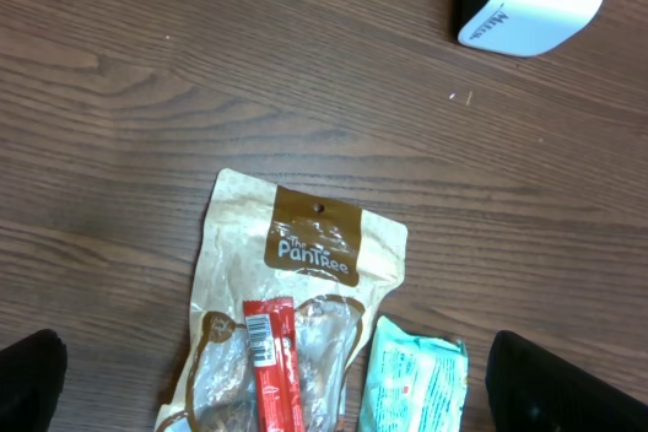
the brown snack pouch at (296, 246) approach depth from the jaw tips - 16.4 cm
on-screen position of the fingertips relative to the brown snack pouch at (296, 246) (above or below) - below
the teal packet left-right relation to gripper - right
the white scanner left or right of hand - right
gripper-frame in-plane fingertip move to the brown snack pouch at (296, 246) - 1.7 cm right / 6.8 cm down
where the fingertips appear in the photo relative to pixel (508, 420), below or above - above
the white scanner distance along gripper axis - 26.4 cm
